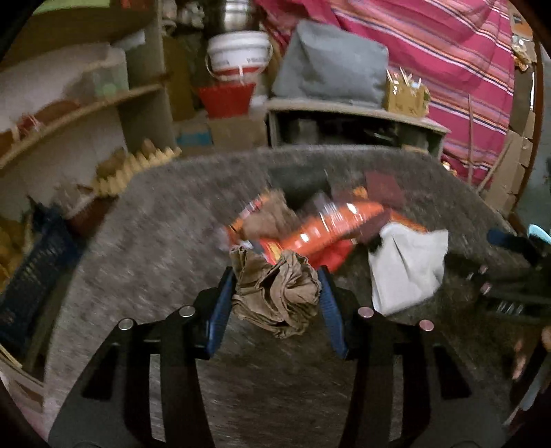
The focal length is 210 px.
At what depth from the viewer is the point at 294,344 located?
0.478 feet

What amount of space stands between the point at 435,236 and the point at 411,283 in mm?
63

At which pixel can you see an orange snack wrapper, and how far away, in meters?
(327, 234), 0.155 meters

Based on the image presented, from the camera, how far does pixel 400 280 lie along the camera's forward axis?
0.161 m

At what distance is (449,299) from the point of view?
0.497 ft

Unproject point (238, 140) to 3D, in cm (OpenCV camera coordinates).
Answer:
(-12.3, -26.6, 66.8)

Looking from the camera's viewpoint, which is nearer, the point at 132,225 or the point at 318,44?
the point at 132,225

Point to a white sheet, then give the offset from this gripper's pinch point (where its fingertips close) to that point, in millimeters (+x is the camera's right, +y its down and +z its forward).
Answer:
(406, 272), offset (122, 13, 36)

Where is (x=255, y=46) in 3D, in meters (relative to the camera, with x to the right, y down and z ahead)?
(-0.085, -0.740, 0.683)

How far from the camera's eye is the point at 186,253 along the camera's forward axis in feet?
0.738

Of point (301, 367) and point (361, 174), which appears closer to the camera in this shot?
point (301, 367)

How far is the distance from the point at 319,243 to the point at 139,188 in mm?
355

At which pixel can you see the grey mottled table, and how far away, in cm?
(155,224), 26.4 cm

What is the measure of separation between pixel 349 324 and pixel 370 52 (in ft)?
2.992

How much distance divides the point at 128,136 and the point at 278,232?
85.7 cm

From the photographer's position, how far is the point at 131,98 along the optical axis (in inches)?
22.42

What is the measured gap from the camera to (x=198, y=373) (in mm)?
124

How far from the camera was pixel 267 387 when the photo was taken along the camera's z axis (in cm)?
11.9

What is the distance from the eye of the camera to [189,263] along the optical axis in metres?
0.214

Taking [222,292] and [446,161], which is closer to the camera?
[222,292]
